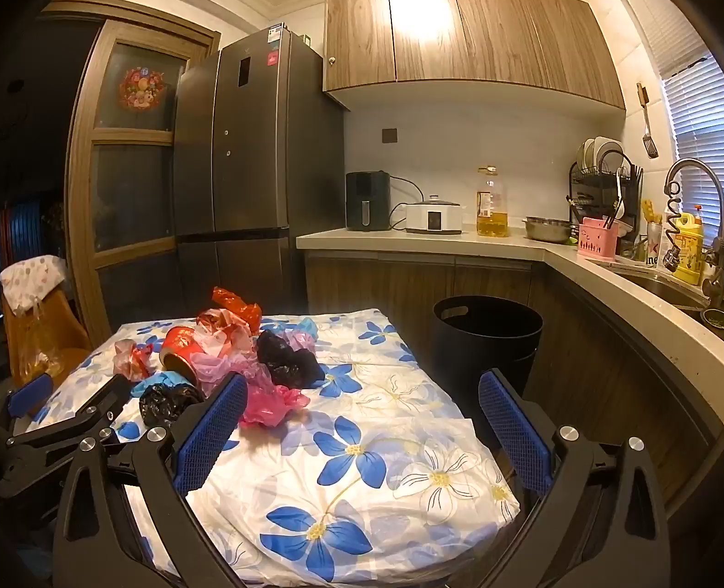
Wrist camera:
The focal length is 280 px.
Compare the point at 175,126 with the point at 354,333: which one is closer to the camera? The point at 354,333.
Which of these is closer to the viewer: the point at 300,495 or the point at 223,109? The point at 300,495.
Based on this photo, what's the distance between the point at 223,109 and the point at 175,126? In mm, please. 408 mm.
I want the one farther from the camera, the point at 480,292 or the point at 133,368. The point at 480,292.
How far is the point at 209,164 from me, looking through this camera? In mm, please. 1050 mm.
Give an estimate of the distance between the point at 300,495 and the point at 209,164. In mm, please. 1299 mm.
